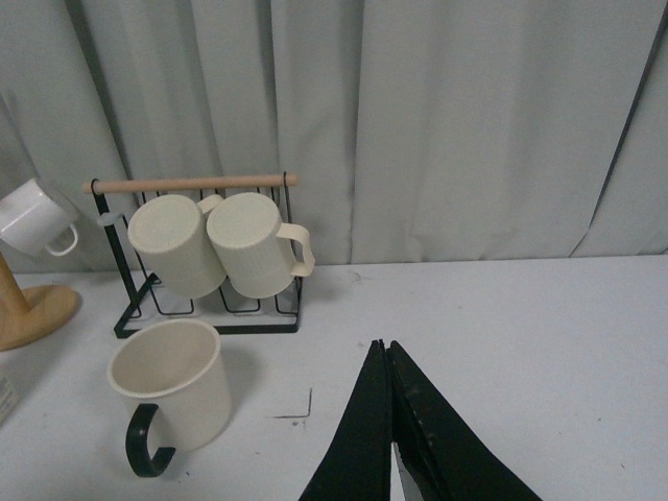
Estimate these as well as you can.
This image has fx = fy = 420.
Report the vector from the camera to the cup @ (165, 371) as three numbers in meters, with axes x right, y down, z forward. (-0.167, 0.114, 0.408)
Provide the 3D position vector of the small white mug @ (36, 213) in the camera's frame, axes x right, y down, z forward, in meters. (-0.339, -0.048, 0.468)
